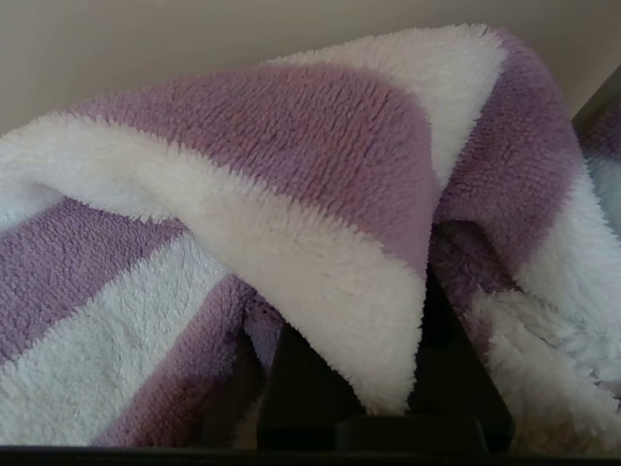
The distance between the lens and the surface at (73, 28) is 13 cm.
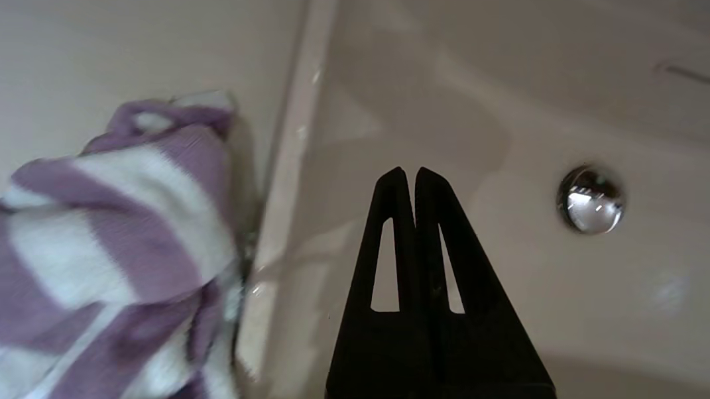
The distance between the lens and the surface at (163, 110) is 29 cm.
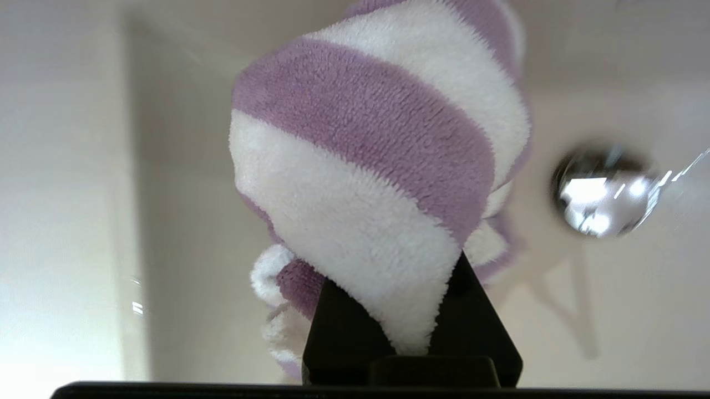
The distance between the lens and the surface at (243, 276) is 25 cm.
